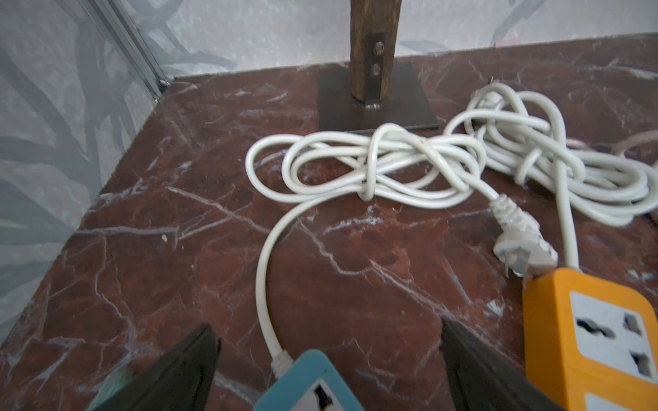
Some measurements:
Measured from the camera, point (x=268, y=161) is 26 cm away.
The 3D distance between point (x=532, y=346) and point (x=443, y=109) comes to 24 cm.
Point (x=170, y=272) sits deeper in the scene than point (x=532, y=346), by 5 cm.
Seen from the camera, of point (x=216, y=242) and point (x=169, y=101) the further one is point (x=169, y=101).
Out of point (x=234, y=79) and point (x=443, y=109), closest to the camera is point (x=443, y=109).
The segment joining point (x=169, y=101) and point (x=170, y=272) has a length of 27 cm.
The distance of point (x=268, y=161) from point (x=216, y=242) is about 10 cm.
